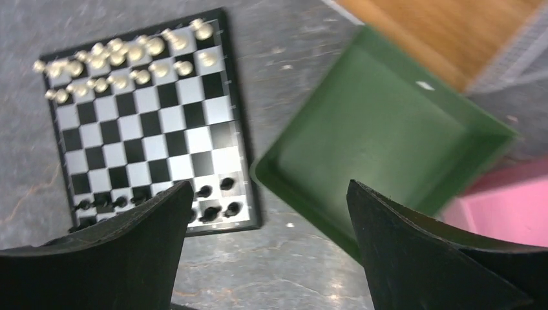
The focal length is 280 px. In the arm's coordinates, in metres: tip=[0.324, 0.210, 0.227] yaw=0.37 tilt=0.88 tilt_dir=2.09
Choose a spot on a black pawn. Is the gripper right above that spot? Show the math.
Black pawn: at (227, 183)
Going straight down, the gripper lands at: (299, 165)
Offset right in the image: about -0.092 m
Offset up in the image: about -0.022 m
Image right, in the arm's axes = (cos(yaw), sin(yaw)) = (cos(0.37), sin(0.37)) = (0.932, 0.362)
Image up, in the arm's axes = (-sin(yaw), cos(yaw)) = (-0.362, 0.932)
Move = offset right * image right + offset up * image up = -0.092 * (0.932, 0.362) + (-0.022) * (-0.362, 0.932) = (-0.078, -0.054) m
Target = tip + move = (0.324, 0.210) + (-0.078, -0.054) = (0.246, 0.156) m
Distance to move = sqrt((-0.078)^2 + (-0.054)^2) = 0.095 m
Lined up (within 0.02 m)? 0.095 >= 0.02, so no
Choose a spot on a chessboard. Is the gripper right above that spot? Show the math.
Chessboard: at (143, 97)
Going straight down, the gripper lands at: (299, 165)
Offset right in the image: about -0.205 m
Offset up in the image: about 0.093 m
Image right, in the arm's axes = (cos(yaw), sin(yaw)) = (cos(0.37), sin(0.37)) = (0.932, 0.362)
Image up, in the arm's axes = (-sin(yaw), cos(yaw)) = (-0.362, 0.932)
Move = offset right * image right + offset up * image up = -0.205 * (0.932, 0.362) + 0.093 * (-0.362, 0.932) = (-0.225, 0.012) m
Target = tip + move = (0.324, 0.210) + (-0.225, 0.012) = (0.099, 0.222) m
Distance to move = sqrt((-0.225)^2 + 0.012^2) = 0.225 m
Lined up (within 0.02 m)? 0.225 >= 0.02, so no
